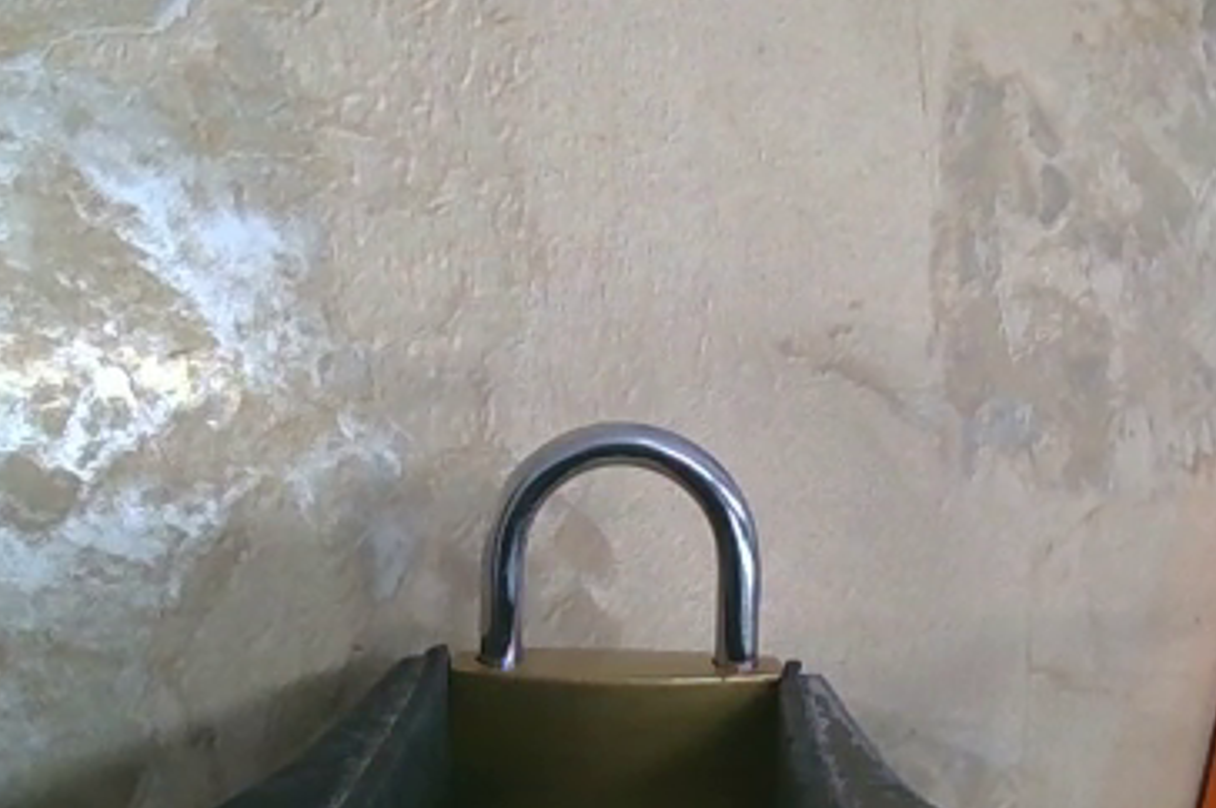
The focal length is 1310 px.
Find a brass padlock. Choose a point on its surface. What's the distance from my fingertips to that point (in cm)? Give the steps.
Where the fingertips would meet: pixel (610, 723), depth ~ 14.8 cm
Brass padlock: pixel (613, 766), depth ~ 13.8 cm
Forward = object depth - fingertip depth = 13.8 - 14.8 = -1.0 cm
Right of the fingertips ~ 0.1 cm
Down from the fingertips ~ 0.3 cm
Total distance = sqrt(forward**2 + right**2 + down**2) = sqrt((-1.0)**2 + 0.1**2 + 0.3**2) = 1.0 cm
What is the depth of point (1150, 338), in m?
0.31
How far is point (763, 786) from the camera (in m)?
0.14
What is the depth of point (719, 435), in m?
0.20
